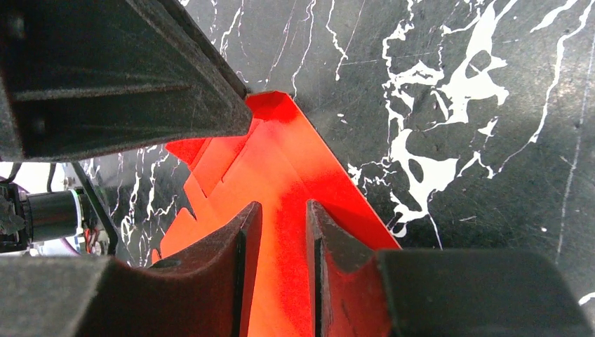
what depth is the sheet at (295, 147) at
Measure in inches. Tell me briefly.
Looks like 6.3 inches.
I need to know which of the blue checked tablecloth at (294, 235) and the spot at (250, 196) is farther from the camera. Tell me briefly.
This image doesn't seem to have a blue checked tablecloth in it.
